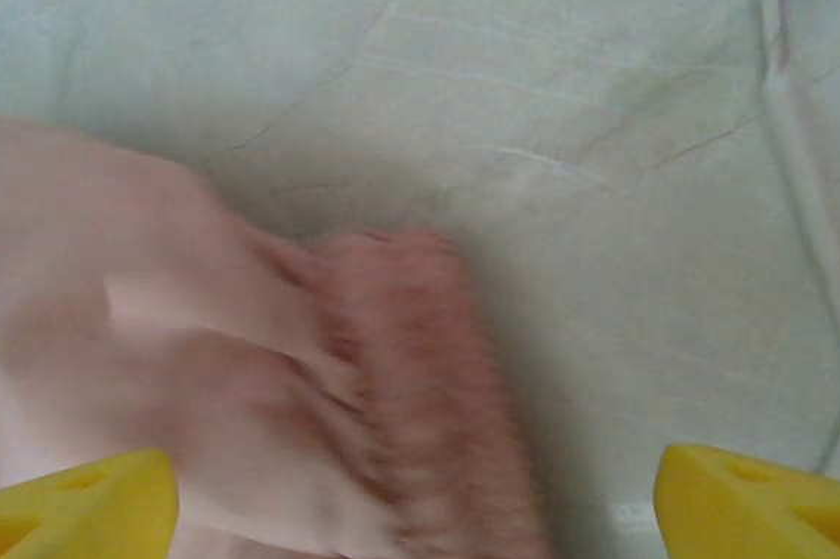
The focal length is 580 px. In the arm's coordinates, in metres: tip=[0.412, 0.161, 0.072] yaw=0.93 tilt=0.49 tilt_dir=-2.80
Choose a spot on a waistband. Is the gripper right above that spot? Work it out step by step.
Waistband: pixel (411, 346)
Where the gripper would land: (489, 379)
Offset right in the image ≈ -0.015 m
Offset up in the image ≈ 0.009 m
Image right, in the arm's axes = (cos(yaw), sin(yaw)) = (cos(0.93), sin(0.93)) = (0.598, 0.802)
Image up, in the arm's axes = (-sin(yaw), cos(yaw)) = (-0.802, 0.598)
Move = offset right * image right + offset up * image up = -0.015 * (0.598, 0.802) + 0.009 * (-0.802, 0.598) = (-0.016, -0.007) m
New position = tip + move = (0.412, 0.161) + (-0.016, -0.007) = (0.396, 0.154) m
Length of the move = sqrt((-0.016)^2 + (-0.007)^2) = 0.017 m
Lined up (within 0.02 m)? 0.017 < 0.02, so yes
